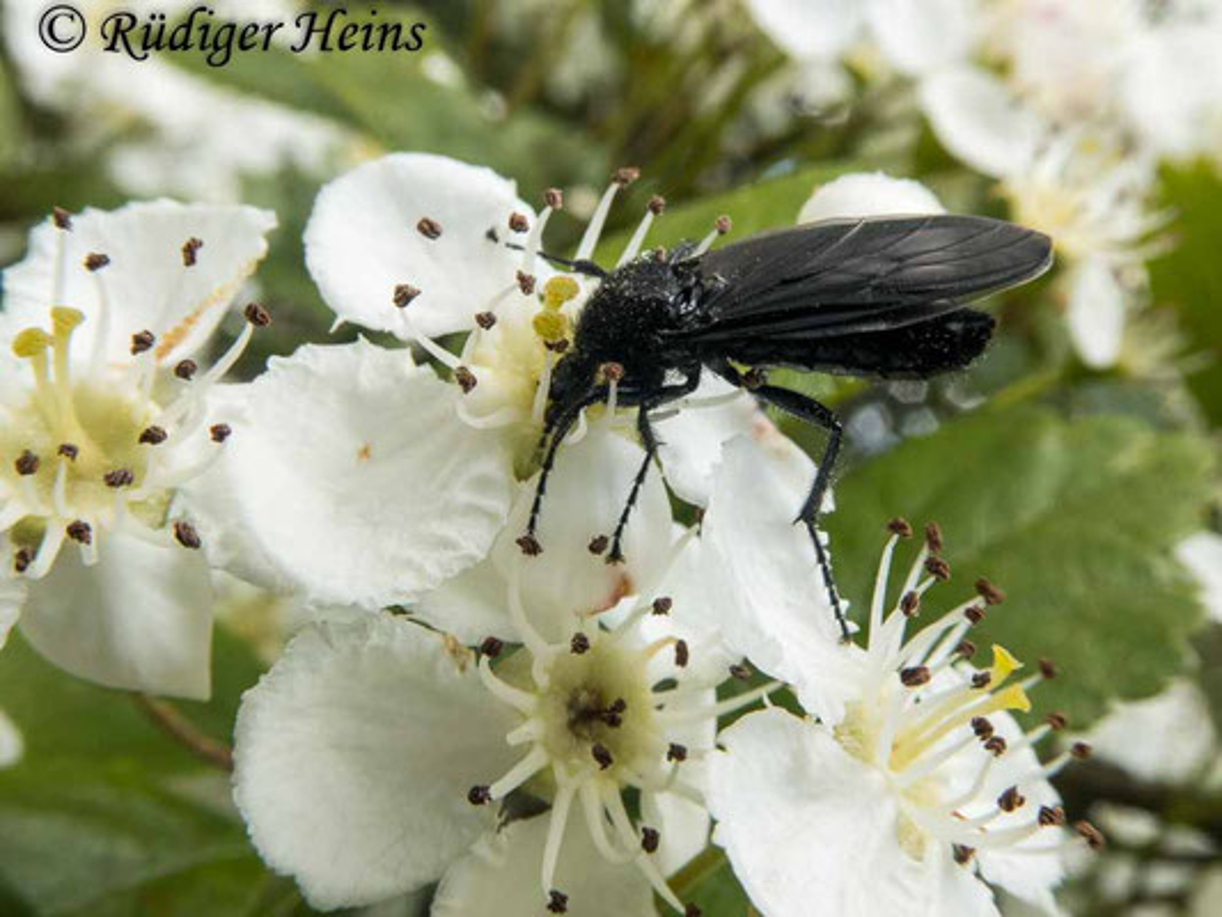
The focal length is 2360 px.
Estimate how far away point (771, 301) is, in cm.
5.0
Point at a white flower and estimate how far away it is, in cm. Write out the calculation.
Pixel: (411, 429)
Opposite edges: (255, 576), (627, 173)
Apparent size = sqrt((627 - 255)^2 + (576 - 173)^2) = 548 px
Physical size: about 1.2 cm
Distance = focal length * physical size / apparent size = 2360 * 1.2 / 548 = 5.2 cm
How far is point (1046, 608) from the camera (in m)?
0.062
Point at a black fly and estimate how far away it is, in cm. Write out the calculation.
Pixel: (785, 326)
Opposite edges: (551, 395), (1051, 248)
Apparent size = sqrt((1051 - 551)^2 + (395 - 248)^2) = 521 px
Physical size: about 1.1 cm
Distance = focal length * physical size / apparent size = 2360 * 1.1 / 521 = 5.0 cm
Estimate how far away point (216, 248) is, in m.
0.052
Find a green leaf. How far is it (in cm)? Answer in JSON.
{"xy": [1048, 539], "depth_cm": 6.4}
